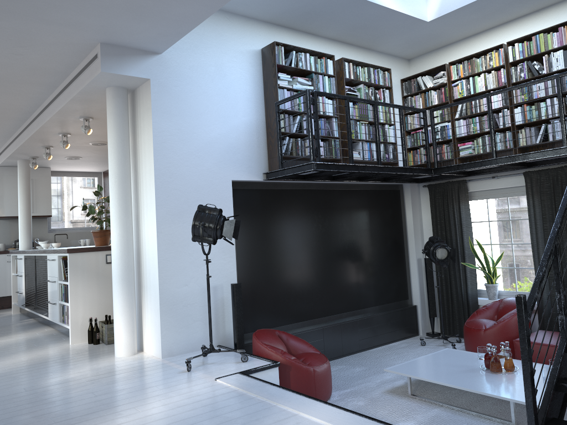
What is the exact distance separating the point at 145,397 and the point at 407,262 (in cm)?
508

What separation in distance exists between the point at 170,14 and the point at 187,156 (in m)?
1.61

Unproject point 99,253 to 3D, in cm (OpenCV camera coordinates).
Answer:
(-243, 80, 647)

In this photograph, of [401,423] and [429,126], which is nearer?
[401,423]

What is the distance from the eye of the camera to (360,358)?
6649 millimetres

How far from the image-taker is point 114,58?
5147mm

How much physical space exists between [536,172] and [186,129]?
4596 millimetres

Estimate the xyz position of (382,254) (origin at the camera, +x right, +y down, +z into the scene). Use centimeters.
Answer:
(153, 96, 757)

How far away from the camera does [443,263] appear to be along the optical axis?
6.85 meters

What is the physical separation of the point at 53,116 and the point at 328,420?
18.1 feet

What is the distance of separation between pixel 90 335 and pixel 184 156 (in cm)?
260

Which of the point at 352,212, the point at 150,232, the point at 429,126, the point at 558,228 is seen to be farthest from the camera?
the point at 429,126

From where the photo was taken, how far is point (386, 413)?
464cm

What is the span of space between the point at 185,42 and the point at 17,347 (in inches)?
171

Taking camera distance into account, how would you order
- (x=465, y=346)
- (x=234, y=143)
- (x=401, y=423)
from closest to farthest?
(x=401, y=423), (x=234, y=143), (x=465, y=346)

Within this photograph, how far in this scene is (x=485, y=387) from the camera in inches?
177

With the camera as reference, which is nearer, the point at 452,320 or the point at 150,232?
the point at 150,232

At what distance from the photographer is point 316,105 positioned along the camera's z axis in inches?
220

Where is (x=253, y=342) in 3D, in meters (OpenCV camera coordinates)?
(-0.32, 1.58, 5.18)

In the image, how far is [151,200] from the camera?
5.33 metres

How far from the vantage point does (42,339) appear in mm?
6606

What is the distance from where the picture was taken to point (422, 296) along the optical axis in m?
7.88
